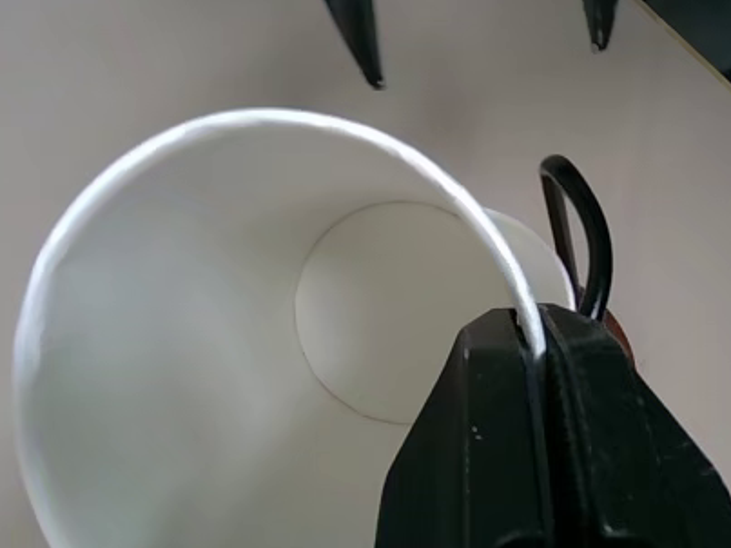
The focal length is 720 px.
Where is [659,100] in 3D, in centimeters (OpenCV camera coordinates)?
(13.6, -8.1, 31.9)

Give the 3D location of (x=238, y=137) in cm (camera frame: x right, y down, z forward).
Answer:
(-1.5, -1.6, 8.7)

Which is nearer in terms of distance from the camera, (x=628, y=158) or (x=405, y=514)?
(x=405, y=514)

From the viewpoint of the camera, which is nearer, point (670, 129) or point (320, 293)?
point (320, 293)

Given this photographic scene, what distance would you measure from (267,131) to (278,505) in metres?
0.076

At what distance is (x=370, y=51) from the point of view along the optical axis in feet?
0.596

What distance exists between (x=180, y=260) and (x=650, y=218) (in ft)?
0.775

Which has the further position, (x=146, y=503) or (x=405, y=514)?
(x=146, y=503)

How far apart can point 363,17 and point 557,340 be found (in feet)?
0.411

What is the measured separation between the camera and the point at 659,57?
327 mm

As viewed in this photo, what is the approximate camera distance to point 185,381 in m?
0.130

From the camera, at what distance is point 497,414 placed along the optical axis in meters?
0.066

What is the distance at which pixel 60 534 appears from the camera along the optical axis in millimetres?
95

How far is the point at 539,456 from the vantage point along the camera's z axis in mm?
63

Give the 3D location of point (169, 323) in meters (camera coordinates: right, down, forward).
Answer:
(-0.032, 0.008, 0.124)

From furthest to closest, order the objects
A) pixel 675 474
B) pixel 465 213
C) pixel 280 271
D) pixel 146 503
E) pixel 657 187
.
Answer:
1. pixel 657 187
2. pixel 280 271
3. pixel 146 503
4. pixel 465 213
5. pixel 675 474

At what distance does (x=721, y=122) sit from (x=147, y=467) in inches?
11.39

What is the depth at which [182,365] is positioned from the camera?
5.10 inches

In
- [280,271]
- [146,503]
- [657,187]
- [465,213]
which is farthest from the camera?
[657,187]

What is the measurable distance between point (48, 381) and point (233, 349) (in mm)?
50

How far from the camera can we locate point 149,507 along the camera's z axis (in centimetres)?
10.9

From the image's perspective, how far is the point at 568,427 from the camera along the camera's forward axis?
6.6 centimetres
